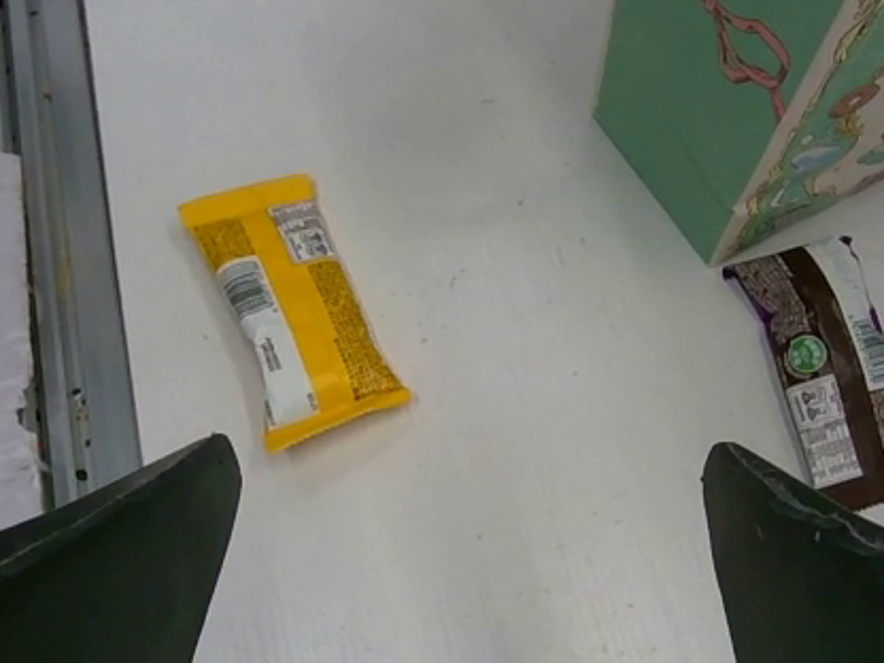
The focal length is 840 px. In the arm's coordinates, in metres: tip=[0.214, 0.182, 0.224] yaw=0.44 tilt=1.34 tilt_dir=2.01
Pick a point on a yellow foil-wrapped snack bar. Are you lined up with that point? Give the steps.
Yellow foil-wrapped snack bar: pixel (260, 234)
Where the gripper would land if it went straight down: (474, 635)
Gap right in the picture ≈ -0.106 m
Gap up in the picture ≈ 0.177 m
Picture right, in the arm's axes = (cos(yaw), sin(yaw)) = (cos(0.44), sin(0.44)) = (0.905, 0.426)
Picture up, in the arm's axes = (-sin(yaw), cos(yaw)) = (-0.426, 0.905)
Move = gap right · picture right + gap up · picture up = -0.106 · (0.905, 0.426) + 0.177 · (-0.426, 0.905) = (-0.171, 0.115) m
Target = tip + move = (0.214, 0.182) + (-0.171, 0.115) = (0.043, 0.297) m
Length of the move = √((-0.171)² + 0.115²) = 0.206 m
Lined up (within 0.02 m)? 0.206 ≥ 0.02, so no
